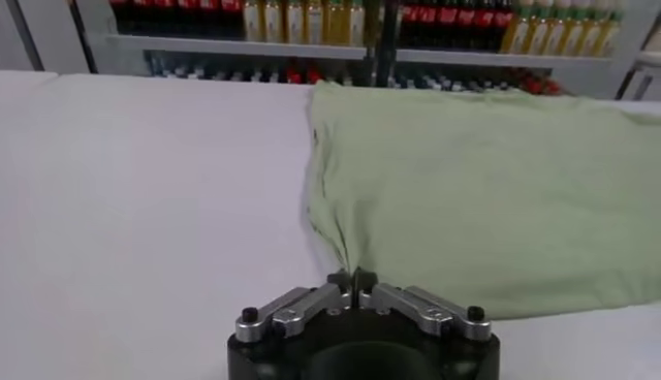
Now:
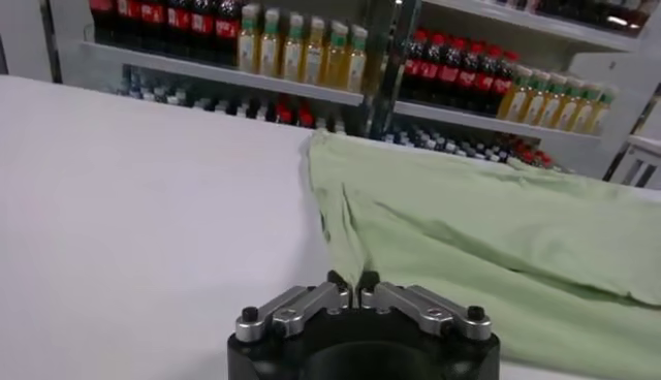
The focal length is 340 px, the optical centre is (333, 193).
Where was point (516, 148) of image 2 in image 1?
[525, 81]
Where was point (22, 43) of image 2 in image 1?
[52, 44]
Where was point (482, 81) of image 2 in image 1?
[482, 17]
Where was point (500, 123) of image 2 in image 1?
[504, 57]
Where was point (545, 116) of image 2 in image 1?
[551, 43]
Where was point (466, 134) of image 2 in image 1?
[474, 74]
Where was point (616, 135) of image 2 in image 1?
[627, 54]
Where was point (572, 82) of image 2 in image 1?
[577, 3]
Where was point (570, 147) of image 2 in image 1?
[581, 72]
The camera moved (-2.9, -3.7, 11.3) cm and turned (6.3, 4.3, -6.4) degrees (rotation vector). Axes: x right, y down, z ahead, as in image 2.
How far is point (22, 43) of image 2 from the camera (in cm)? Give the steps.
Same point in image 1: (52, 44)
Lens distortion: small
With the camera's turn undone = (52, 44) rotated by (-6.3, -4.3, 6.4) degrees = (38, 47)
Disparity in x = 38 - 22 = 16 px
Pixels from centre = 38 - 333 = -295 px
Depth = (focal length * move right - pixels from centre * move ahead) / disparity = (340 * (-2.9) - (-295) * 11.3) / 16 = (-986 - (-3333.5)) / 16 = 2347.5 / 16 = 146.7 cm
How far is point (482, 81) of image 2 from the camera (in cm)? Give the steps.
Same point in image 1: (482, 17)
Lens distortion: small
With the camera's turn undone = (482, 17) rotated by (-6.3, -4.3, 6.4) degrees = (462, 81)
Disparity in x = 462 - 482 = -20 px
Pixels from centre = 462 - 333 = 129 px
Depth = (focal length * move right - pixels from centre * move ahead) / disparity = (340 * (-2.9) - 129 * 11.3) / (-20) = (-986 - 1457.7) / (-20) = -2443.7 / (-20) = 122.2 cm
